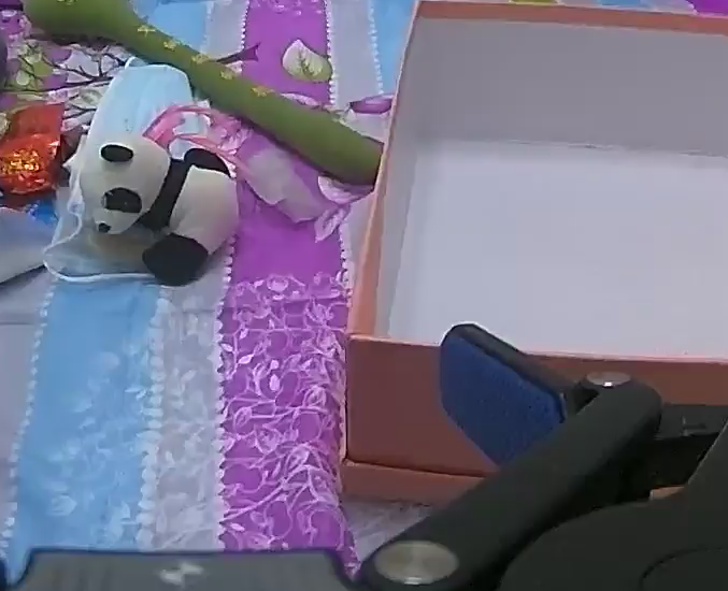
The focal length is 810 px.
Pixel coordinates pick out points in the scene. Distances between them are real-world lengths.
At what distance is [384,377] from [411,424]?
31mm

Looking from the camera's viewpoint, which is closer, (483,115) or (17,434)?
(17,434)

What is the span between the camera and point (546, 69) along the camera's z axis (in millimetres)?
529

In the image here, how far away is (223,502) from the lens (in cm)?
38.7

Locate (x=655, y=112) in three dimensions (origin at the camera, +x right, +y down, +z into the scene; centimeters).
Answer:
(21.4, -12.1, 53.9)

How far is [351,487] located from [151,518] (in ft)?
0.333

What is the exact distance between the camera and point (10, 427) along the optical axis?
1.371ft

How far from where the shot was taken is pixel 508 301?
0.479 m

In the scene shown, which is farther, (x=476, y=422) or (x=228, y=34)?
(x=228, y=34)

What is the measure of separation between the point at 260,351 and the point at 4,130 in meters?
0.295

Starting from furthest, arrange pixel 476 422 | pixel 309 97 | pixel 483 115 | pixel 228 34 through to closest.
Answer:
pixel 228 34, pixel 309 97, pixel 483 115, pixel 476 422

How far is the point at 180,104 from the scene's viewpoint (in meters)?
0.577

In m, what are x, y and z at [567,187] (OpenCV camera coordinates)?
(0.144, -0.070, 0.546)

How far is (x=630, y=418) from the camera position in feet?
0.316

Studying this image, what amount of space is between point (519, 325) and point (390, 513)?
0.148m

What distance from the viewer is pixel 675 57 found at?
50.6 cm

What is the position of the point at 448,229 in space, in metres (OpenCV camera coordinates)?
(0.056, -0.042, 0.523)

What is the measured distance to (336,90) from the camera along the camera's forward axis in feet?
2.081

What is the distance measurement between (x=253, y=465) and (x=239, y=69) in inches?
14.60

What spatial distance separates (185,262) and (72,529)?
0.186m

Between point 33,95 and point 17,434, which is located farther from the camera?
point 33,95

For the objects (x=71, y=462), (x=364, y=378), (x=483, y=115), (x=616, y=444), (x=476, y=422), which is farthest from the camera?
(x=483, y=115)

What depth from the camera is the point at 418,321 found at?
0.469m
